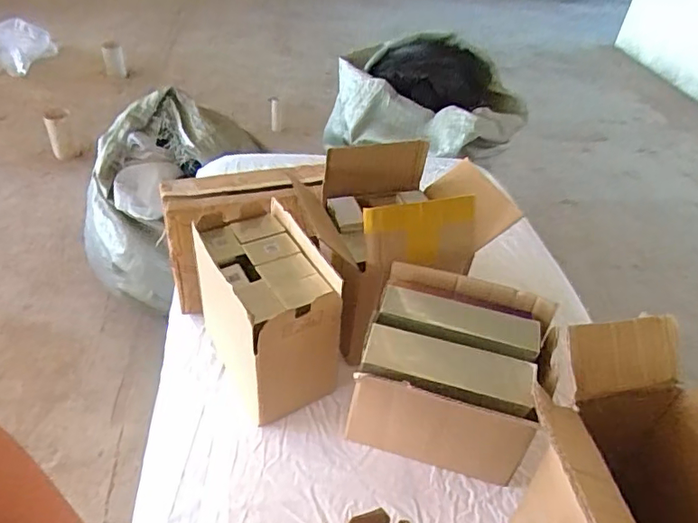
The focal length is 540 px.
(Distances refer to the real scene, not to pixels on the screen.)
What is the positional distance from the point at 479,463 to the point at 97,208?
48.38 inches

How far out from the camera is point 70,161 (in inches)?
91.84

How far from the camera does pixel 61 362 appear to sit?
1.662m

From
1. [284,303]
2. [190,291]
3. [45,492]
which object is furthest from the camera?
[190,291]

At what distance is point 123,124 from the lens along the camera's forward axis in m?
1.446

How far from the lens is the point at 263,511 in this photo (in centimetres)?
67.8

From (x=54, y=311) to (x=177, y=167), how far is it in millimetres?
746

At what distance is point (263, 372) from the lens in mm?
713

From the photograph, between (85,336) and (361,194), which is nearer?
(361,194)

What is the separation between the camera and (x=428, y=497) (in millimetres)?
720

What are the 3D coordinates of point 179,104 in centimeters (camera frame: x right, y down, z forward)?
(-46.5, -43.2, 147.4)

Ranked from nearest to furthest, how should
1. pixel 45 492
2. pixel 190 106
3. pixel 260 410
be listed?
pixel 45 492 → pixel 260 410 → pixel 190 106

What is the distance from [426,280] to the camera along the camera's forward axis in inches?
28.83

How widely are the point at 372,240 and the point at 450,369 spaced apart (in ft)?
0.745

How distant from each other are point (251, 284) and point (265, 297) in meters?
0.036

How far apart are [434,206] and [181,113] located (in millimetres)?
975

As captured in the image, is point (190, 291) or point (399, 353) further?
point (190, 291)

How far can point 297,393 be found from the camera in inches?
29.97

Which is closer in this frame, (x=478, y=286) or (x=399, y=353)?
(x=399, y=353)

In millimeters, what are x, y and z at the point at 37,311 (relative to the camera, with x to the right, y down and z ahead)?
(-1034, 166, 1784)

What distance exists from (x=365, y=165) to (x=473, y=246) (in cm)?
24.2

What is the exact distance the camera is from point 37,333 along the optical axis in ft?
5.671

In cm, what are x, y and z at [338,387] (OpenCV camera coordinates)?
(-1.7, 19.5, 83.4)
